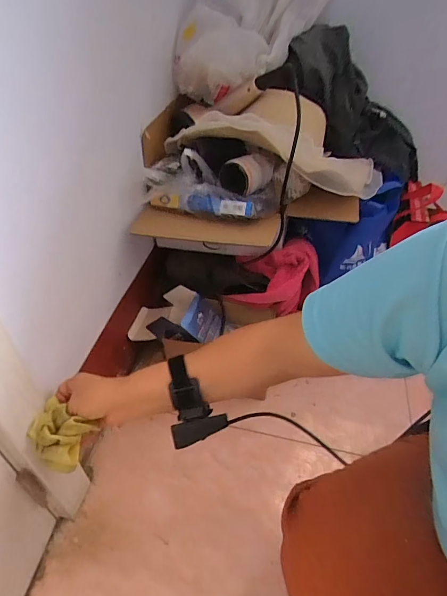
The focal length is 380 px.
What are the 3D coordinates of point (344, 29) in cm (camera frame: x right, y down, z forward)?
(21.9, -48.5, 68.9)

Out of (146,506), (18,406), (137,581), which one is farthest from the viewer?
(146,506)

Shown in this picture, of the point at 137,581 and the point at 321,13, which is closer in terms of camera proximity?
the point at 137,581

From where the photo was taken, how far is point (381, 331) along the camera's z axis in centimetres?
27.0

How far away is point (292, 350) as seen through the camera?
0.422m

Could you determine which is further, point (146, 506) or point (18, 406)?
point (146, 506)

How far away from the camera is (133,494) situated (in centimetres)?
66.9

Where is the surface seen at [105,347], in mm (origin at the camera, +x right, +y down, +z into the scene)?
(-238, 99, 771)

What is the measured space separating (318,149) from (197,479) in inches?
25.61

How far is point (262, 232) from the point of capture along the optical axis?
634mm

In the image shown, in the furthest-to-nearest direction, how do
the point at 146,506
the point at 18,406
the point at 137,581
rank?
the point at 146,506 → the point at 137,581 → the point at 18,406

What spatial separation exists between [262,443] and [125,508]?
0.882ft

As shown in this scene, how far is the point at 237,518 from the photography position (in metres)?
0.644

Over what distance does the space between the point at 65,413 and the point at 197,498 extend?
0.322m

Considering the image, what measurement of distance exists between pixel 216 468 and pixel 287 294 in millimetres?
348

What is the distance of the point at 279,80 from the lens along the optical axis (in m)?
0.677

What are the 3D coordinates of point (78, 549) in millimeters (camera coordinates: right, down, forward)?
(-233, 404, 614)

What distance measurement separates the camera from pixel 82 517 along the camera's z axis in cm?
64.7

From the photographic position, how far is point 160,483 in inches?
26.66

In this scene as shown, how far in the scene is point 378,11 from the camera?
685mm

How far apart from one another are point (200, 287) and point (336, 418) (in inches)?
15.29

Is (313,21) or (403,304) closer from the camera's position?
(403,304)

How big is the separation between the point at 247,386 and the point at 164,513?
0.358 meters
